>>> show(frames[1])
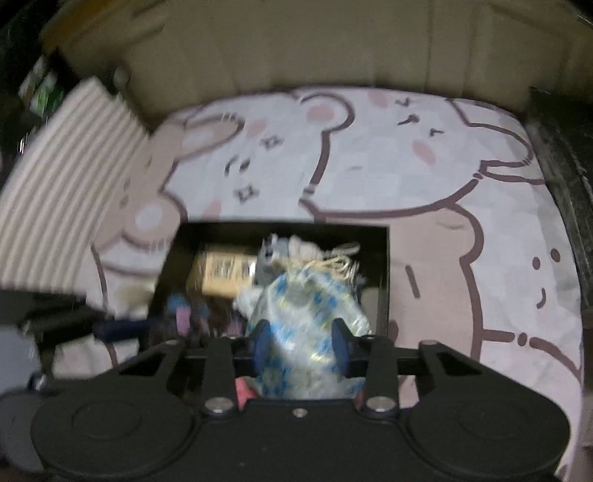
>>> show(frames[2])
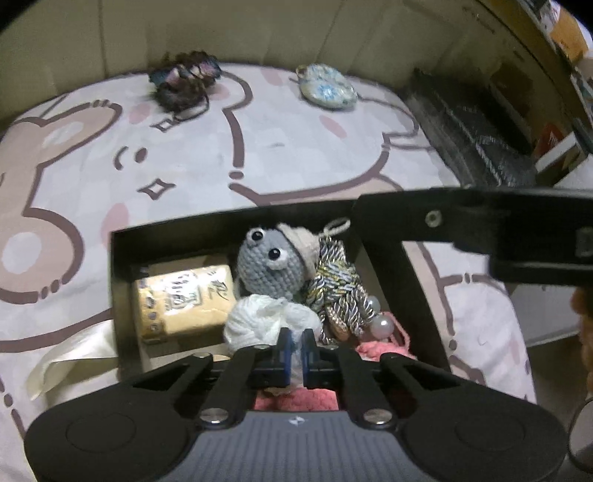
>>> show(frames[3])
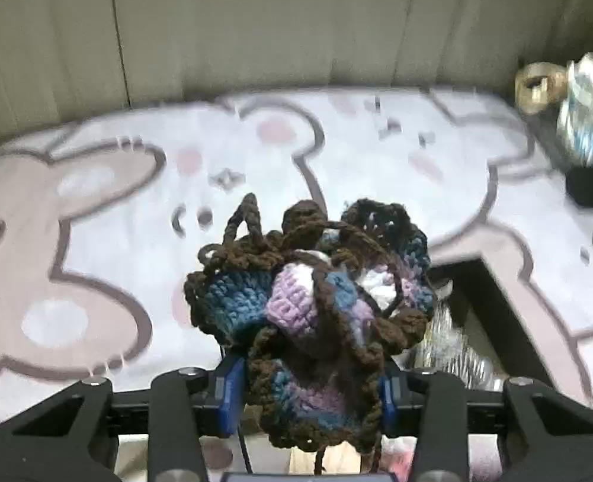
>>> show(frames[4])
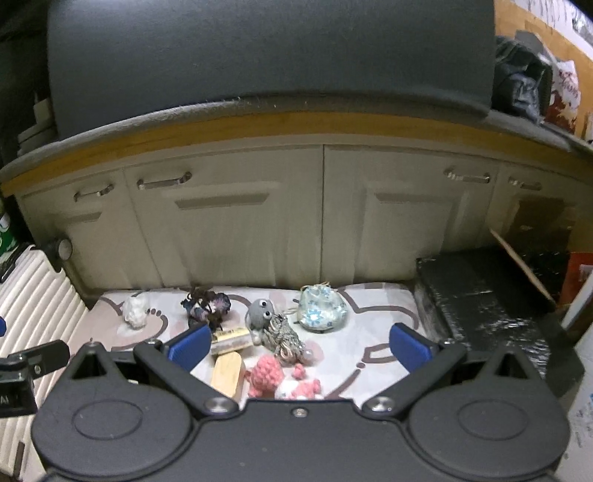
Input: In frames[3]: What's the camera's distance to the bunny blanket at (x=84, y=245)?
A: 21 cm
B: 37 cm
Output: B
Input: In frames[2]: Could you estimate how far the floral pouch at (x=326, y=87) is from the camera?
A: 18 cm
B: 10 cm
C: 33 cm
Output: C
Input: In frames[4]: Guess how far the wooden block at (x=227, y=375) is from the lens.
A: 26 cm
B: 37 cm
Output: B
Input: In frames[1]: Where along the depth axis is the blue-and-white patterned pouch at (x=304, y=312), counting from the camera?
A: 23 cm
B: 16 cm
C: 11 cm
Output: B
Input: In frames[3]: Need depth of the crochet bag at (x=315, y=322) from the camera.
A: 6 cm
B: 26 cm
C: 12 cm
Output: C
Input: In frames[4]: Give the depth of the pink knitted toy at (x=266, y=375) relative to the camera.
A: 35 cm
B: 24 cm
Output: A
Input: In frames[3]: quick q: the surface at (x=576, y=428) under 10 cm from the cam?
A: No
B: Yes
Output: B
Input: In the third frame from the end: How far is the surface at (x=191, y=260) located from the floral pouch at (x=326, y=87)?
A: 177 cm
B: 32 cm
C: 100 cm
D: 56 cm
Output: B
